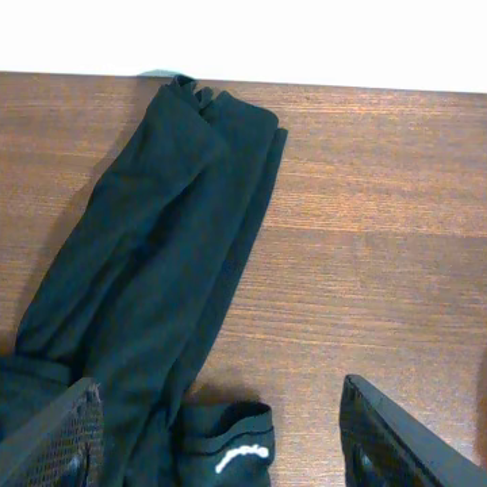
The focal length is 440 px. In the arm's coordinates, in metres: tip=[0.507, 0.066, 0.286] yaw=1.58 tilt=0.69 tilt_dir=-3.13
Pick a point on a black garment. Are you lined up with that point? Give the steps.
Black garment: at (125, 313)
Where the gripper would land, going straight down: (221, 363)
Gap right in the image ≈ -0.082 m
Gap up in the image ≈ 0.041 m
Image right, in the arm's axes = (cos(yaw), sin(yaw)) = (cos(1.58), sin(1.58)) = (-0.009, 1.000)
Image up, in the arm's axes = (-sin(yaw), cos(yaw)) = (-1.000, -0.009)
Move = gap right × image right + gap up × image up = -0.082 × (-0.009, 1.000) + 0.041 × (-1.000, -0.009) = (-0.040, -0.082) m
New position = tip + move = (0.507, 0.066) + (-0.040, -0.082) = (0.467, -0.016) m
Distance to move = √((-0.040)² + (-0.082)²) = 0.091 m
Lined up (within 0.02 m)? 0.091 ≥ 0.02, so no
